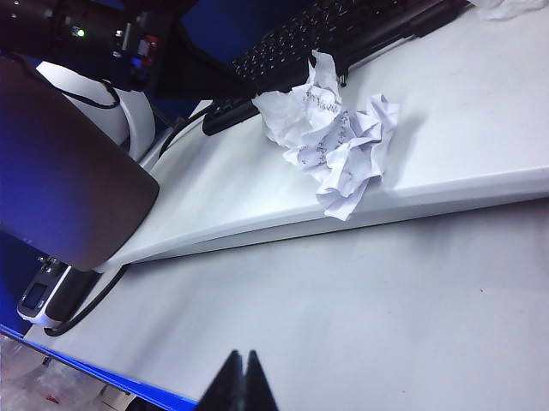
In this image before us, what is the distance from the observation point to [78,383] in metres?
1.677

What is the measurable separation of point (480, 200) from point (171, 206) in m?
0.373

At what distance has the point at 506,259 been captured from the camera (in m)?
0.221

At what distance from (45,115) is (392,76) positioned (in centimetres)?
38.2

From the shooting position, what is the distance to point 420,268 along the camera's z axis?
255 millimetres

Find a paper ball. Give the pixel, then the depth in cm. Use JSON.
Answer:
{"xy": [331, 137], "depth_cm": 25.7}

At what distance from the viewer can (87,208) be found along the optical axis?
0.481 meters

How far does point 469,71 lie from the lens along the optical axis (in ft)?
0.854

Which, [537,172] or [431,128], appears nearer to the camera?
[537,172]

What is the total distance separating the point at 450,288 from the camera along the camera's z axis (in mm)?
232

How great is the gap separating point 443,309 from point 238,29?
26.11 inches

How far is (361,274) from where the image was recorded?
0.932 feet

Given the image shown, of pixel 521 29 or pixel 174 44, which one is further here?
pixel 174 44

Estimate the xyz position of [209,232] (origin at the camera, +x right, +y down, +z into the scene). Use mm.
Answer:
(-69, 28, 383)

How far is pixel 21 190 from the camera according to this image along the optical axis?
443 millimetres

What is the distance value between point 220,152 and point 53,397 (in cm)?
164.1

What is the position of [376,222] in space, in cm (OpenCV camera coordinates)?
(7.2, 1.3, 29.1)

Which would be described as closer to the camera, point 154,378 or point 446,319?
point 446,319
